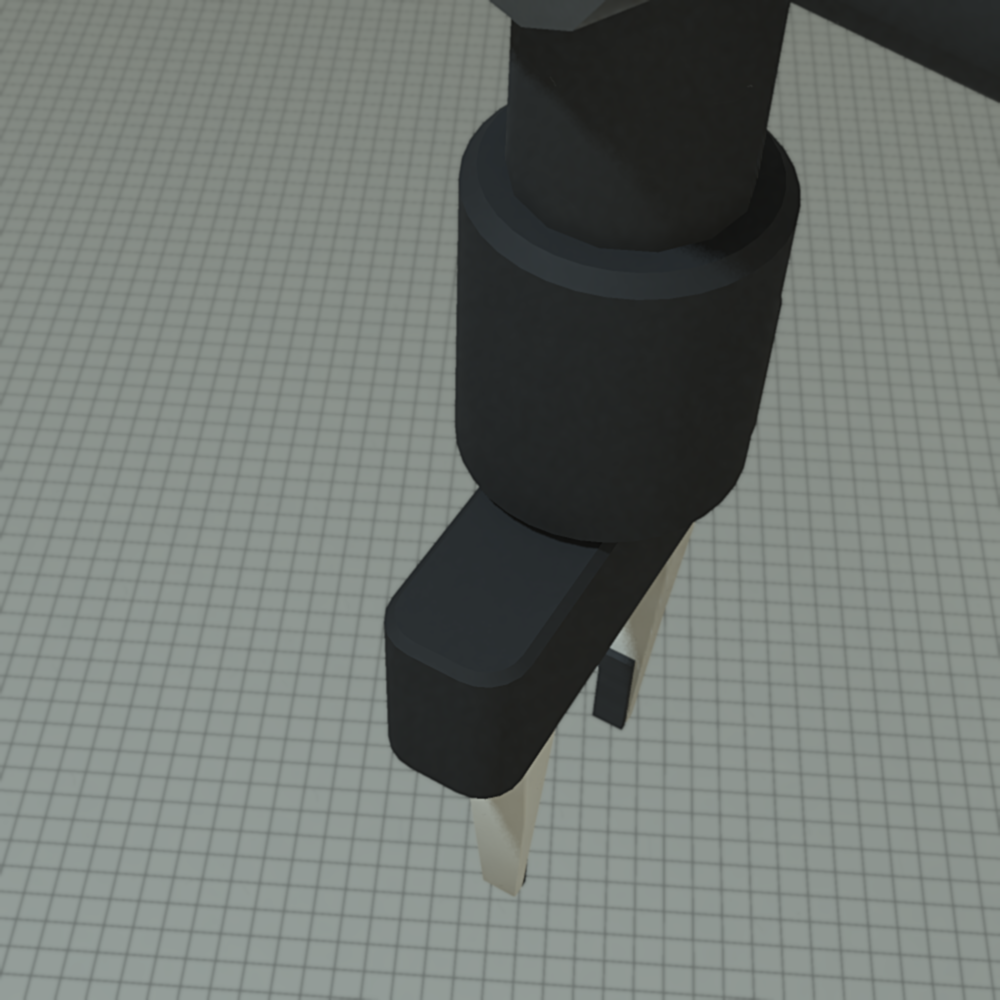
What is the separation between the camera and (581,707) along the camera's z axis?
5.318ft

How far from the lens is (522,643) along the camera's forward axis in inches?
12.20

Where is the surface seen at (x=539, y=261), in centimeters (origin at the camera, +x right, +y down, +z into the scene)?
(0.6, -3.8, 27.7)

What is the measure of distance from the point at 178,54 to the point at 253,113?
0.175 m

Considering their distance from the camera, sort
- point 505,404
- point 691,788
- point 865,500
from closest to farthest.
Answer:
point 505,404 → point 691,788 → point 865,500

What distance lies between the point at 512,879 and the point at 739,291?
19.4 cm

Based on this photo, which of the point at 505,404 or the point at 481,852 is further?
the point at 481,852

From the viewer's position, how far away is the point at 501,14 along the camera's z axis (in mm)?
2412

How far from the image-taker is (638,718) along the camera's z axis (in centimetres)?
161.4

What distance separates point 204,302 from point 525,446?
68.32 inches

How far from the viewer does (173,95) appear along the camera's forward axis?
226.7 centimetres

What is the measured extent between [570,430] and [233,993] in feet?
4.003

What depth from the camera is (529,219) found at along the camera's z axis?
0.922ft

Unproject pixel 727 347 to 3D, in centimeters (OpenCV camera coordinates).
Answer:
(3.8, -2.6, 29.0)

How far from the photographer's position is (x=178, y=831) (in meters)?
1.523

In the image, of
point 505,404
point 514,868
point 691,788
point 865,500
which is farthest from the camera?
point 865,500

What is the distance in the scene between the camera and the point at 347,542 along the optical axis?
175.3 cm

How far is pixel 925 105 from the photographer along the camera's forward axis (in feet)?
7.494

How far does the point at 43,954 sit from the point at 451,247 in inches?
38.73

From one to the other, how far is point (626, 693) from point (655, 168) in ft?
0.696

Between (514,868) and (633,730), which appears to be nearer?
(514,868)

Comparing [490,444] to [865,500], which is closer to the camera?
[490,444]

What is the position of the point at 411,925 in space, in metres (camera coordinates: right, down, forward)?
(-0.075, 0.363, 1.466)
